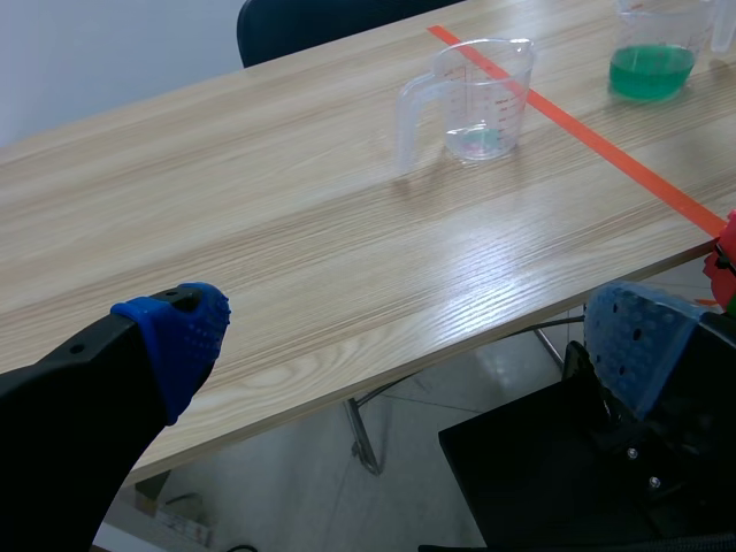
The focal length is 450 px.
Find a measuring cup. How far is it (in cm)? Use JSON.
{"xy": [495, 86], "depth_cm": 37.8}
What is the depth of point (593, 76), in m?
0.519
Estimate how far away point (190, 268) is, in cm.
40.8
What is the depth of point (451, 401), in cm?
106.1
